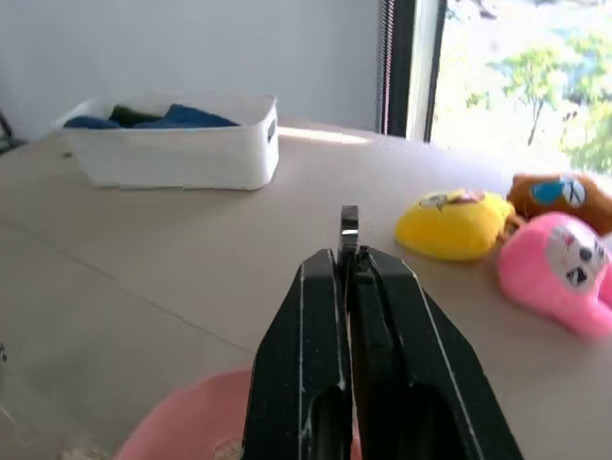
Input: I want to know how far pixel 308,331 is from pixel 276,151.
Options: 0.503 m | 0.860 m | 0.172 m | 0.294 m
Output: 0.503 m
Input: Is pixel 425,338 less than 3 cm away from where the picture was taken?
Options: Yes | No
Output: No
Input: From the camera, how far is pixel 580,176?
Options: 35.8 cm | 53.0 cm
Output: 35.8 cm
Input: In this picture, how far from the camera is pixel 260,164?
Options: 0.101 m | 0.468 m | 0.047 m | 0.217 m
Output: 0.468 m
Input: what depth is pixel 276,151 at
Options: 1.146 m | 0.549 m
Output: 0.549 m
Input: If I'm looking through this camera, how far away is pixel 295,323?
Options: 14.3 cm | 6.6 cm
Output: 6.6 cm
